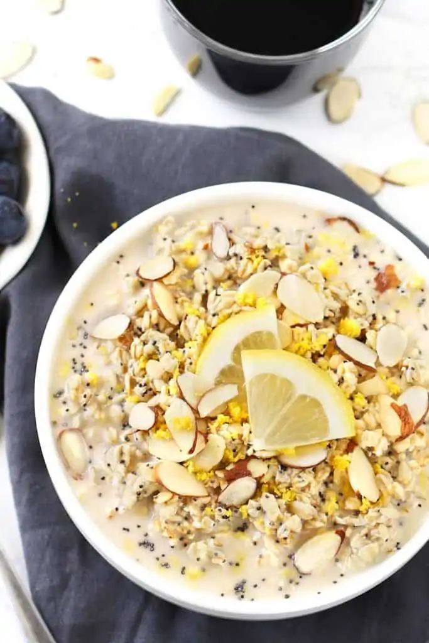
What distance separates the lemon slice seen at <293, 402> from the camera? Reply in plain English. The lemon slice seen at <293, 402> appears at a camera distance of 44.8 cm.
Does the lemon slice seen at <293, 402> stretch wider than 1 cm? (yes/no) yes
How much length does the sliced almond seen at <363, 476> have? Reply in plain English. At its longest, the sliced almond seen at <363, 476> measures roughly 1.9 cm.
In the actual world, the scattered almond slice seen at <173, 449> is how far from the sliced almond seen at <363, 476>? Reply in plain English. The segment joining the scattered almond slice seen at <173, 449> and the sliced almond seen at <363, 476> has a length of 6.4 cm.
